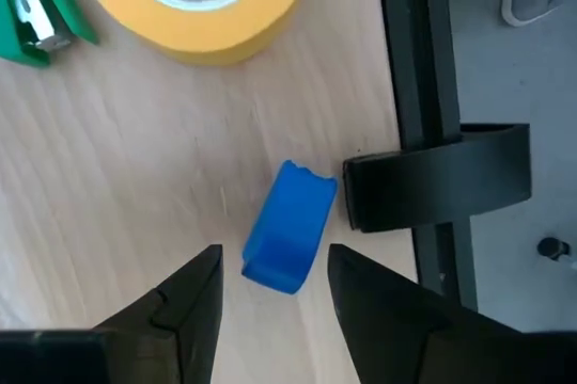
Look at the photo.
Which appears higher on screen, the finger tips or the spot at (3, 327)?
the finger tips
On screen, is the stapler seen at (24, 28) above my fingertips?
yes
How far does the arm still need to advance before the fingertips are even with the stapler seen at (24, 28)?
approx. 0.011 m
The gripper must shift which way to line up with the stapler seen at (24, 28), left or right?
left
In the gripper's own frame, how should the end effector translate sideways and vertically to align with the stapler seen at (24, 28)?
left by 0.072 m / up by 0.067 m
